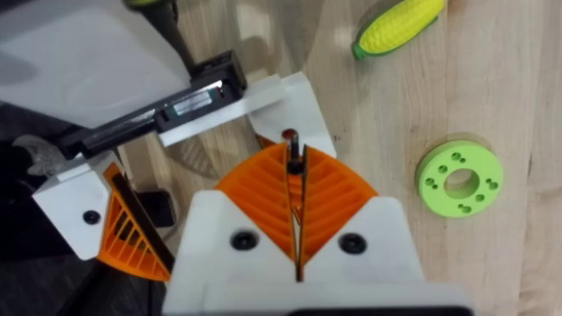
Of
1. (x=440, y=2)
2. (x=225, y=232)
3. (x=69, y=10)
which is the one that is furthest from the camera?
(x=440, y=2)

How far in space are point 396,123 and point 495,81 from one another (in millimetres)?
106

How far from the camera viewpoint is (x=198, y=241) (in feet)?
0.413

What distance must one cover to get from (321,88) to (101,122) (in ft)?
0.774

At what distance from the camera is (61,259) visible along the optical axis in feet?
4.310

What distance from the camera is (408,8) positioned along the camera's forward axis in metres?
0.323

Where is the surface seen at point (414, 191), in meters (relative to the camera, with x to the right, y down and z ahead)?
(0.151, 0.038, 0.423)

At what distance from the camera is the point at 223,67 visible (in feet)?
0.621

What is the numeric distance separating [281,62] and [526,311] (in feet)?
1.468

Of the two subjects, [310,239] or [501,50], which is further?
[501,50]

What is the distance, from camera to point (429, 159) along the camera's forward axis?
15.35 inches

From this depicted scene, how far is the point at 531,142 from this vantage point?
1.297 ft

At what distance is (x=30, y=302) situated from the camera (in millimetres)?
1388

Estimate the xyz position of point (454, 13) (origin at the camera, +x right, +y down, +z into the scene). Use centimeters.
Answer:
(16.5, -13.7, 34.8)

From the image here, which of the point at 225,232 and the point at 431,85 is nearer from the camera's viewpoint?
the point at 225,232

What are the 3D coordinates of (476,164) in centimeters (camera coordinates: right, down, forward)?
(20.2, 0.7, 38.6)

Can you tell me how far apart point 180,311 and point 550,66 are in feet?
1.358

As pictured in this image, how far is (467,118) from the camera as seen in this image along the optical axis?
0.387m

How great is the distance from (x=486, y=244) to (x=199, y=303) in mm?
439

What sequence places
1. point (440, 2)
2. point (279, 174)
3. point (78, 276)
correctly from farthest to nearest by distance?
point (78, 276)
point (440, 2)
point (279, 174)

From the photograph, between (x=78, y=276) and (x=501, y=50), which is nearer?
(x=501, y=50)

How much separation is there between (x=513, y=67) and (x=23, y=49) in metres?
0.402

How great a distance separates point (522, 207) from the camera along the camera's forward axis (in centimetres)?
42.7
